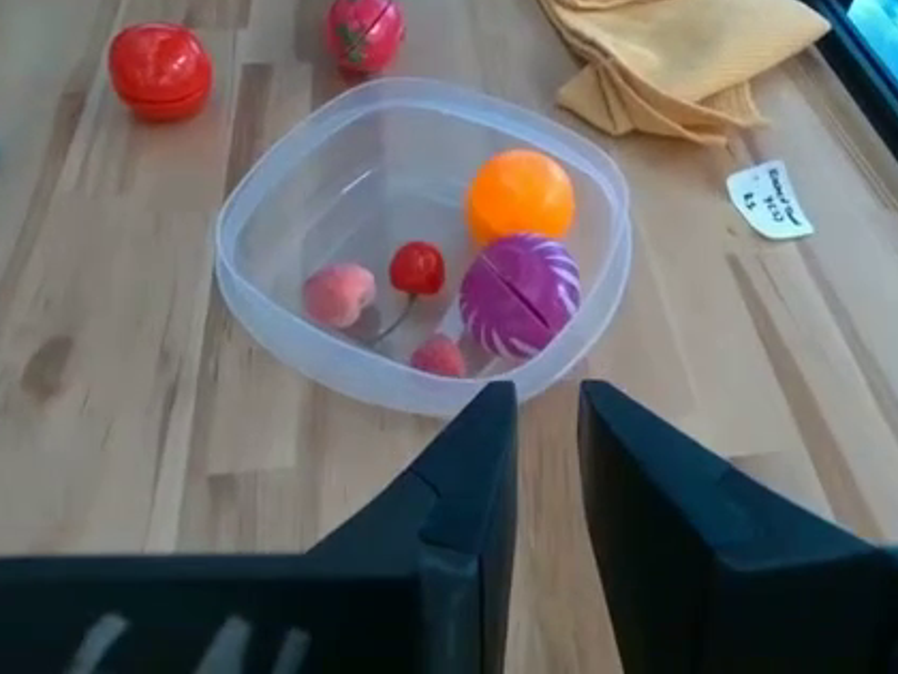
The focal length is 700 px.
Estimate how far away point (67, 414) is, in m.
0.29
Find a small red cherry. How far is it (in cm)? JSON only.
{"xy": [417, 264], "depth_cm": 32.3}
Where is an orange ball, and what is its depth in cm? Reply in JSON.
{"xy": [522, 202], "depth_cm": 33.3}
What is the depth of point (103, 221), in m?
0.36
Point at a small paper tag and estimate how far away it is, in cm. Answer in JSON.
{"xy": [760, 185], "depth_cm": 41.5}
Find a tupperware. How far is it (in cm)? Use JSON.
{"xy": [355, 185], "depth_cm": 39.2}
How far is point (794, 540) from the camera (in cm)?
5.9
